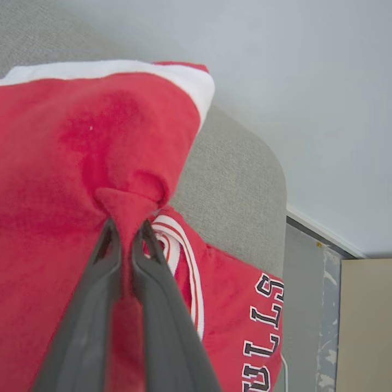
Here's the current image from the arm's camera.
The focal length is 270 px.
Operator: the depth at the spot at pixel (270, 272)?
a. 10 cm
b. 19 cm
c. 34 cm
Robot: c
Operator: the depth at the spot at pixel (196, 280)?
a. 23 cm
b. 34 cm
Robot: a
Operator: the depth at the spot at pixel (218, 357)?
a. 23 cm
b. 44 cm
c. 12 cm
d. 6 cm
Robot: a
